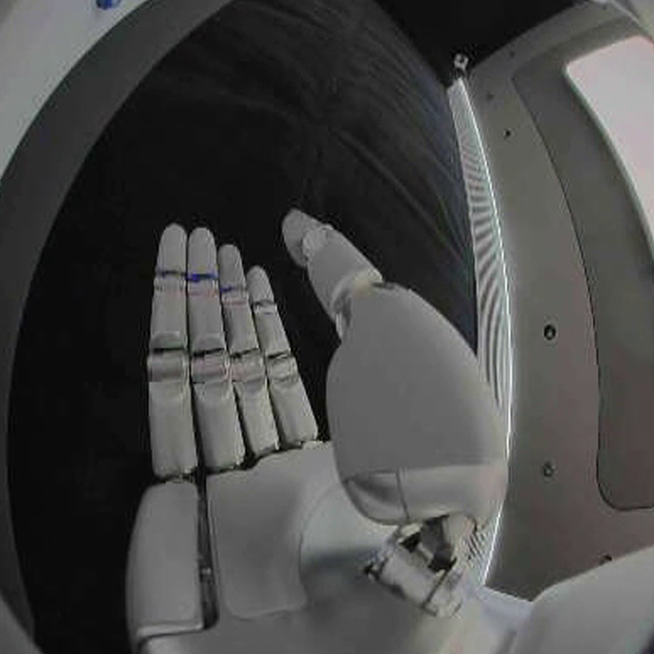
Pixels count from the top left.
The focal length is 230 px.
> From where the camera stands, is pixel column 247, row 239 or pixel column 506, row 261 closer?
Pixel column 247, row 239 is closer to the camera.
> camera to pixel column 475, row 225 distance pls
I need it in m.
About 1.30 m from the camera.
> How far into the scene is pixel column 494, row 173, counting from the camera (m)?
The depth is 1.34 m.
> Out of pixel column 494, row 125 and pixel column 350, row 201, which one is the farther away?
I'd go with pixel column 494, row 125.
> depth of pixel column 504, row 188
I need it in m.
Depth: 1.26 m.
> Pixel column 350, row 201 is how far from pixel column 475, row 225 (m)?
Around 1.08 m, point to point.
